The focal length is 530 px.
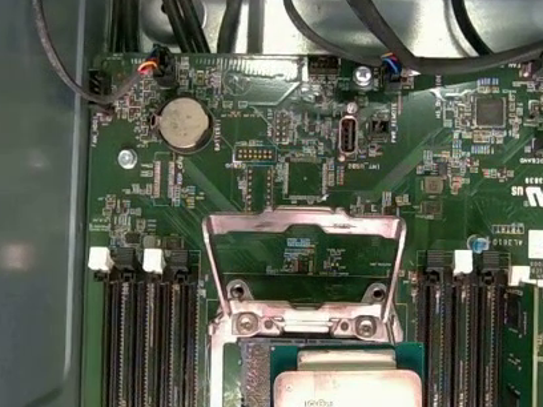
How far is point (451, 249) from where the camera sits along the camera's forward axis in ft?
0.669

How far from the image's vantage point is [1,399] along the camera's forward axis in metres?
0.169

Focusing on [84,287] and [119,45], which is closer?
[84,287]

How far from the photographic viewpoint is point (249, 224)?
211 millimetres

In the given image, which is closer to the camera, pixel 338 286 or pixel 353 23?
pixel 338 286

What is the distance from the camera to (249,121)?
0.710 ft

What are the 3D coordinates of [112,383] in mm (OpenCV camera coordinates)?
(-62, 71, 210)

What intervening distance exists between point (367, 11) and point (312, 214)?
0.079 metres

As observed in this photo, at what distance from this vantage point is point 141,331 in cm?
21.1

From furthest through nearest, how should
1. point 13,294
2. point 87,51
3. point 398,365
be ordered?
point 87,51, point 13,294, point 398,365

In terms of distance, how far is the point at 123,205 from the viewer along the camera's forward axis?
0.219 m

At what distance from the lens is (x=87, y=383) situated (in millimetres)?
213

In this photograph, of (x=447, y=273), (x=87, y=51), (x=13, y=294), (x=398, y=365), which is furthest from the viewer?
(x=87, y=51)

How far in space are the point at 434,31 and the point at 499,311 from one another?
122mm

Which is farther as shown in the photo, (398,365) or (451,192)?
(451,192)

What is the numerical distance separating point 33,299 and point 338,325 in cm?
10.9

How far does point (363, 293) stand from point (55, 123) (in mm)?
134

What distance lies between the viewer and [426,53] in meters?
0.225

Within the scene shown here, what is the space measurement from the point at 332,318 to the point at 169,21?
0.472 feet

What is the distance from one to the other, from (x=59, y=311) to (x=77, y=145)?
6.5 centimetres

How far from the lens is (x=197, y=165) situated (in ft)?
0.712

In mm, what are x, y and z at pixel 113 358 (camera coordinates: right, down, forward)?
(-62, 61, 211)

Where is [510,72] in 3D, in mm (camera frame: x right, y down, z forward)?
(97, -53, 207)
